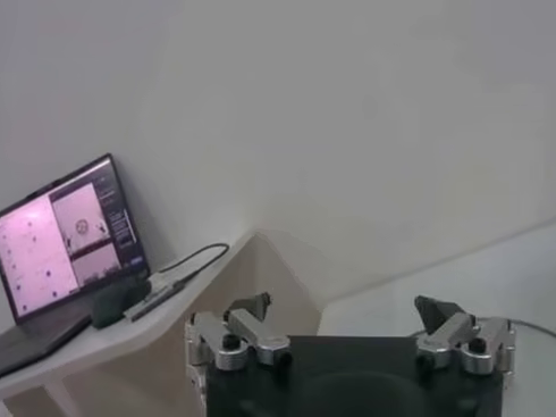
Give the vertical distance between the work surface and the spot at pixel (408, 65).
340 millimetres
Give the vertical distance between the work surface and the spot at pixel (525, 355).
0 millimetres
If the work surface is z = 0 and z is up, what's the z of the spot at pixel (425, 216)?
91 millimetres
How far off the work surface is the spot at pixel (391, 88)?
320 millimetres
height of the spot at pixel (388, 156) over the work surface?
217 millimetres
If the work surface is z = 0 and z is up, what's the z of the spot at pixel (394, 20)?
413 millimetres
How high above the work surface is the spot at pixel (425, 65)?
329 millimetres
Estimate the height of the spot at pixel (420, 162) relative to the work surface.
186 millimetres
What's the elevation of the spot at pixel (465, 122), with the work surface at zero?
218 millimetres
